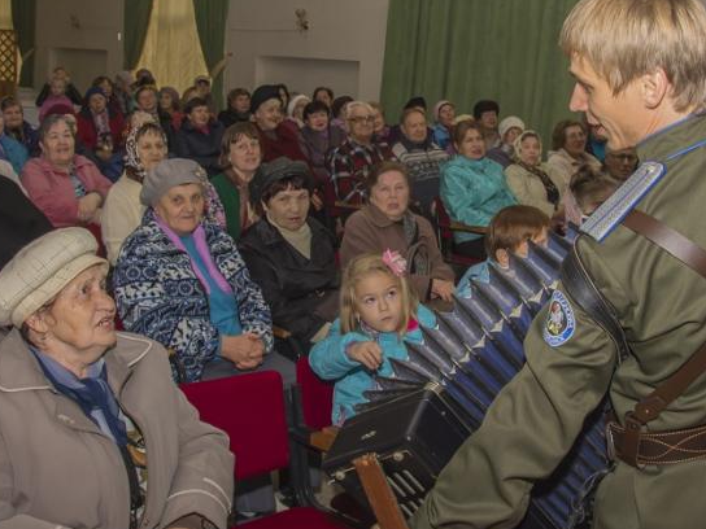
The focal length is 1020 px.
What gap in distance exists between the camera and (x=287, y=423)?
302 cm

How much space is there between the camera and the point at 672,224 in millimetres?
1390

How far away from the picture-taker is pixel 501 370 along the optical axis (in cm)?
179

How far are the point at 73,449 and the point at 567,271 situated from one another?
1.22 metres

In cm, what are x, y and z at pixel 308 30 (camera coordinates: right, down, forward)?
(-60, -318, 1388)

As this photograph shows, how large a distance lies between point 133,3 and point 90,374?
15.3 m

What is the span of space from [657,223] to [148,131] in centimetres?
436

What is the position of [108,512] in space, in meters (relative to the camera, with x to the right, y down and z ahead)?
(-0.53, 0.54, 2.23)

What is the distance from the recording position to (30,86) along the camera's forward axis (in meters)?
20.1

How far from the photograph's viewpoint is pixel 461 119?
26.8ft

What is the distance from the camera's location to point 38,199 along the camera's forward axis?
5954mm

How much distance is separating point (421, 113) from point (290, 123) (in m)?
1.22

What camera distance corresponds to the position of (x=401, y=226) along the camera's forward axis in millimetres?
5154

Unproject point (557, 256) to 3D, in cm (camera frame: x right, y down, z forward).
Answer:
(38, -2, 190)

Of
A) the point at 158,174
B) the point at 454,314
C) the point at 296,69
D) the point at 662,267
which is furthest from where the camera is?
the point at 296,69

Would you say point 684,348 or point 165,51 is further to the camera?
point 165,51

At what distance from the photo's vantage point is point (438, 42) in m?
12.1

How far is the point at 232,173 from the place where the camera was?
5899mm

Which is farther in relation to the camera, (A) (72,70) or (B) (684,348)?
(A) (72,70)

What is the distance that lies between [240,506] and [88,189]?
3655mm

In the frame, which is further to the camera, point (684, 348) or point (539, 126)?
point (539, 126)

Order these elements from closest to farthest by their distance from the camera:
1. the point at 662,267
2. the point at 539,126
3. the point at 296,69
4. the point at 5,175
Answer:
the point at 662,267, the point at 5,175, the point at 539,126, the point at 296,69

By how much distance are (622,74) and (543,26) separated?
32.8 feet
